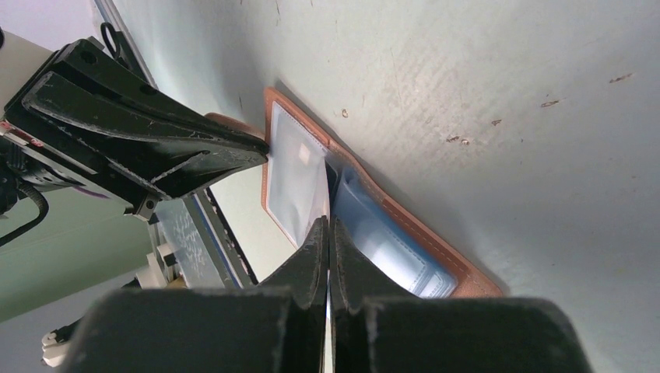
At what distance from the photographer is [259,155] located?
0.21m

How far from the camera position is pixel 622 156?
80mm

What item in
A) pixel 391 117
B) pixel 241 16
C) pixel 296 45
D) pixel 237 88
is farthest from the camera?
pixel 237 88

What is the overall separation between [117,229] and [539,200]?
1.91 m

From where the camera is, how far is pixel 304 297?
0.222 ft

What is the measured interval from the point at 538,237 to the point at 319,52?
0.386 ft

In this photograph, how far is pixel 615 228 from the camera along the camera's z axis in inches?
3.36

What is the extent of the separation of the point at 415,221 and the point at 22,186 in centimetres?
27.9

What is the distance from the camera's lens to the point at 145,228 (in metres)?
1.74

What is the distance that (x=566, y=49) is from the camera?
0.268ft

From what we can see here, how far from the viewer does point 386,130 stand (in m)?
0.14

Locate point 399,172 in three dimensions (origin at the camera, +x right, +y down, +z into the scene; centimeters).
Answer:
(2.8, -0.6, 14.0)

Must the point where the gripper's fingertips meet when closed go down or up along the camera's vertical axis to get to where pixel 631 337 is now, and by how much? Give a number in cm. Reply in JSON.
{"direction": "down", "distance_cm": 2.4}

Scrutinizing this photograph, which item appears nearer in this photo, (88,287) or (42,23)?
(42,23)

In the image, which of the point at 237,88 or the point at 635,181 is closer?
the point at 635,181

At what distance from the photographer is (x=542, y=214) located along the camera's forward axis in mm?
99

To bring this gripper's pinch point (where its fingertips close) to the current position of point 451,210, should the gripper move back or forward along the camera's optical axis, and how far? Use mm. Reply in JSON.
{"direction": "back", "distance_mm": 24}

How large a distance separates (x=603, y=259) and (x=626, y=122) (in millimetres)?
37

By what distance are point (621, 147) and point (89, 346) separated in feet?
0.35

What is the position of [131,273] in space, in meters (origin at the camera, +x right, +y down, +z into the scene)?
(-1.157, 0.503, 1.915)

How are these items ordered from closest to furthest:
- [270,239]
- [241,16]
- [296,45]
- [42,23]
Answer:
[296,45]
[241,16]
[270,239]
[42,23]

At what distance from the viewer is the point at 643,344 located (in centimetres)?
8.9

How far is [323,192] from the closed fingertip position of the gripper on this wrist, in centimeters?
2.9

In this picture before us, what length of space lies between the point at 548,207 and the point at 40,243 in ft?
6.22

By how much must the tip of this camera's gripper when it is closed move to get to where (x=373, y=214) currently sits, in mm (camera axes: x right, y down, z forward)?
(20, -4, 1)

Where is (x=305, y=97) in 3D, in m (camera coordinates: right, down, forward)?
(-0.014, -0.047, 0.176)
